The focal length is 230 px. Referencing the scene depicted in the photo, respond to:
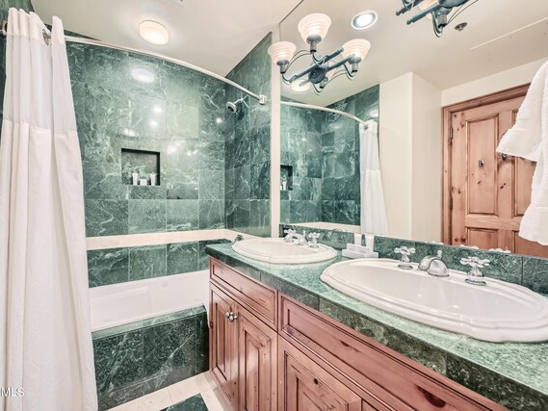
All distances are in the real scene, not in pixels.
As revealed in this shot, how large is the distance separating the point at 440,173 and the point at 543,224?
417 millimetres

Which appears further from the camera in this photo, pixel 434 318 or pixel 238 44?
pixel 238 44

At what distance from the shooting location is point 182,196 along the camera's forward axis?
2.31m

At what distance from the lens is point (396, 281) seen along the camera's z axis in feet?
3.14

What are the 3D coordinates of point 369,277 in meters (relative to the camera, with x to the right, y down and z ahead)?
(0.39, 0.30, 0.99)

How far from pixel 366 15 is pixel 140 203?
215 cm

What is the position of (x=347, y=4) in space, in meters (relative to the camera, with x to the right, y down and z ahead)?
(0.41, -1.14, 1.35)

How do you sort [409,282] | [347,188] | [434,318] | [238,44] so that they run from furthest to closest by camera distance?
1. [238,44]
2. [347,188]
3. [409,282]
4. [434,318]

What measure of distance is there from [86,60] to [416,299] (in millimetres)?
2731

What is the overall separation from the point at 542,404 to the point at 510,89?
99 cm

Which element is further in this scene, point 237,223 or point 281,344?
point 237,223

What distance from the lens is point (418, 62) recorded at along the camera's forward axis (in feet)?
3.67

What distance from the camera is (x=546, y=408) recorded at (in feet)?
1.23

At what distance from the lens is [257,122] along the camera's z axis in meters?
1.98

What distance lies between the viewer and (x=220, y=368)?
57.4 inches

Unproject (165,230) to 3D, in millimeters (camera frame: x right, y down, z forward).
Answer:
(-1062, 243, 2223)

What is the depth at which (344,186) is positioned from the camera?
57.6 inches

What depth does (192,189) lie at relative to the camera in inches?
92.9

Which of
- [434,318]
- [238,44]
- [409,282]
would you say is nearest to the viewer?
[434,318]

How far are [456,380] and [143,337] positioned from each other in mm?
1603

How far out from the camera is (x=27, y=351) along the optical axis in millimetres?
887

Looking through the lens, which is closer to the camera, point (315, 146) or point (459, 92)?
point (459, 92)

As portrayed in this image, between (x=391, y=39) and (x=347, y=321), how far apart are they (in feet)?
4.35
